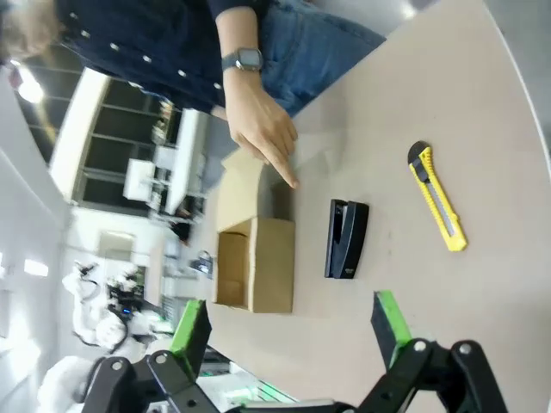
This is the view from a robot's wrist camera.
Estimate, in the real 3D scene, the distance from the stapler near (346, 238) to pixel (126, 231).
5954 millimeters.
As seen in the photo, which lies farther from the camera: the knife near (438, 198) or the stapler near (346, 238)?
The stapler.
Relative to the camera, is pixel (187, 51) farther off than pixel (394, 12)? (Y/N)
N.
Estimate the distance between the camera and pixel (514, 50).
239 millimeters.
